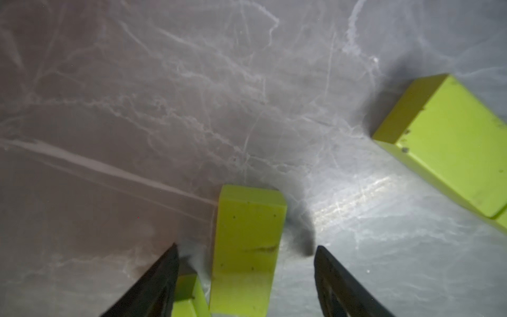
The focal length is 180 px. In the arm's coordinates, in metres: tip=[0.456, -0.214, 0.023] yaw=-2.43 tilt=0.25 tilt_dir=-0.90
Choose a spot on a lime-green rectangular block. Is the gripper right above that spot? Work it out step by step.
Lime-green rectangular block: pixel (248, 219)
Spot straight below the gripper: (247, 256)
Gap right in the image: about 0.001 m
Gap up in the image: about 0.027 m
Image right, in the arm's axes = (cos(yaw), sin(yaw)) = (cos(-2.43), sin(-2.43)) = (-0.757, -0.653)
Image up, in the arm's axes = (-sin(yaw), cos(yaw)) = (0.653, -0.757)
Move = gap right * image right + gap up * image up = 0.001 * (-0.757, -0.653) + 0.027 * (0.653, -0.757) = (0.017, -0.021) m
Goal = tip + move = (0.456, -0.214) + (0.017, -0.021) = (0.473, -0.235) m
Length of the move = sqrt(0.017^2 + (-0.021)^2) = 0.027 m
Lined up (within 0.02 m)? 0.027 >= 0.02, so no
